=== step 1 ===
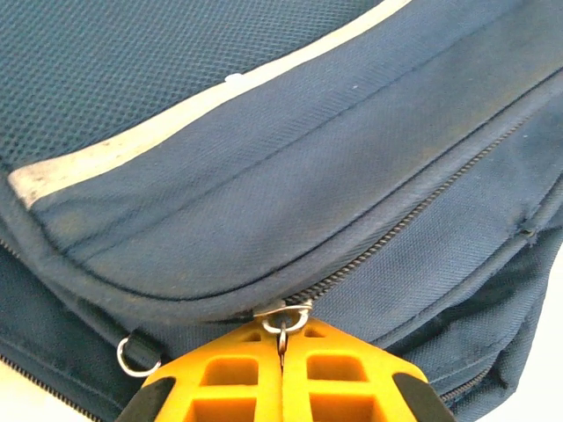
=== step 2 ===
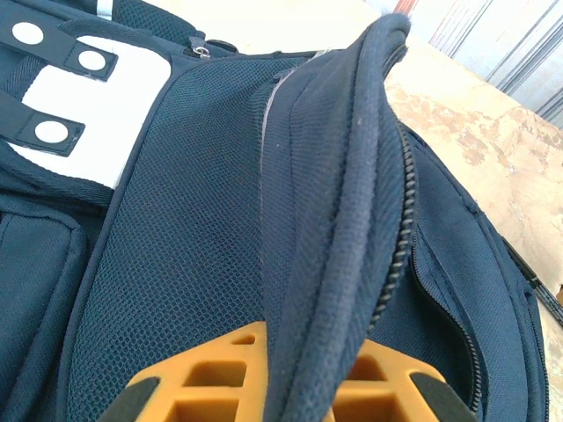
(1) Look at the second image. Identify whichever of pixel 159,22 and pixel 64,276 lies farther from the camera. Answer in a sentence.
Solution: Of pixel 159,22 and pixel 64,276, the one sitting further away is pixel 159,22.
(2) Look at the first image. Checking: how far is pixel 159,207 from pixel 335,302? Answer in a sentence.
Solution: Pixel 159,207 and pixel 335,302 are 2.7 in apart.
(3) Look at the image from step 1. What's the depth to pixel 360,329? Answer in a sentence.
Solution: Pixel 360,329 has a depth from the camera of 5.0 in.
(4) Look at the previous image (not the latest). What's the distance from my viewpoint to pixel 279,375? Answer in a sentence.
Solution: The estimated depth of pixel 279,375 from the camera is 2.5 in.
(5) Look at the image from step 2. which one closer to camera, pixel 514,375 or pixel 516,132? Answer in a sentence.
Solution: Between pixel 514,375 and pixel 516,132, the one more in the foreground is pixel 514,375.
